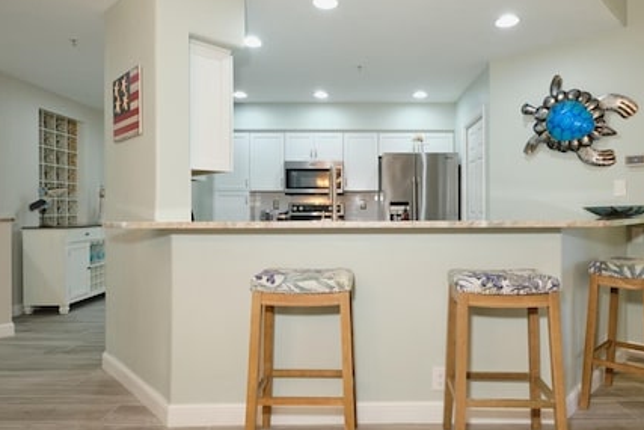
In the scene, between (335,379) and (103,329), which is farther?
(103,329)

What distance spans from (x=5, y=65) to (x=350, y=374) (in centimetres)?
444

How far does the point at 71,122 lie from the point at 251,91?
240 cm

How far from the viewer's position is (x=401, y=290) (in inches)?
86.8

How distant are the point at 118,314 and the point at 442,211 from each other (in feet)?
11.5

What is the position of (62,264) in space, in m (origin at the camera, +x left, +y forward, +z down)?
(2.54, 5.00, 0.50)

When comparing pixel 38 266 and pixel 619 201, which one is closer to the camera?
pixel 619 201

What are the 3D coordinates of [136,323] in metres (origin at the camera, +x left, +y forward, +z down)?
(1.02, 2.77, 0.61)

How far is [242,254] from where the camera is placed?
7.48 ft

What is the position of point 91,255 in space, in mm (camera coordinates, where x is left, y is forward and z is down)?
(2516, 5536, 457)

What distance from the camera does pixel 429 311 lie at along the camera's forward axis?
7.16 feet

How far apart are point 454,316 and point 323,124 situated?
4224mm

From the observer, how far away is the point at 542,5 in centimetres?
276

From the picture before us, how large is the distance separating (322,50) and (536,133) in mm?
1857

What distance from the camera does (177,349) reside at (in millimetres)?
2324

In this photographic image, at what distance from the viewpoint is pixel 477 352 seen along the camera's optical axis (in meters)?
2.15

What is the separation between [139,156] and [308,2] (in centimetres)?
135

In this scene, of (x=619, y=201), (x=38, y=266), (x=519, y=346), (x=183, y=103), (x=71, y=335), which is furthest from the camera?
(x=38, y=266)

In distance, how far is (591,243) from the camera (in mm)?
2475

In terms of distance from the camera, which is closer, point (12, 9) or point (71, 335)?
point (12, 9)

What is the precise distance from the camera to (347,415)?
5.86 feet

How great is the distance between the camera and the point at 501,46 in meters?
3.52

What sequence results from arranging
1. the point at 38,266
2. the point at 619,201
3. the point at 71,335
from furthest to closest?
1. the point at 38,266
2. the point at 71,335
3. the point at 619,201
